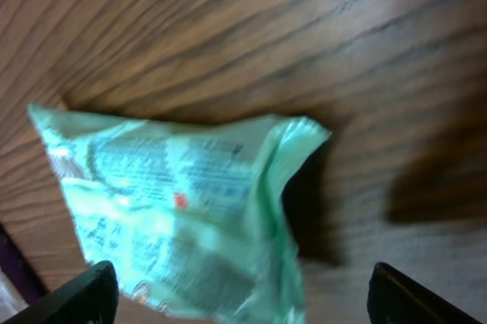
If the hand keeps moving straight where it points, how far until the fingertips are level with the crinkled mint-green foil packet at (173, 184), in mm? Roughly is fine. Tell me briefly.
Something like 33 mm.
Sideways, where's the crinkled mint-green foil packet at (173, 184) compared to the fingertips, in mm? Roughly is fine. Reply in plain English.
24 mm left to line up with the crinkled mint-green foil packet at (173, 184).
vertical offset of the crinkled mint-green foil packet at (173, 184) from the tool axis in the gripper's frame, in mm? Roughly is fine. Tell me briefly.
12 mm up.
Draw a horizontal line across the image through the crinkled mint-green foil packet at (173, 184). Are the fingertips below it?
Yes.
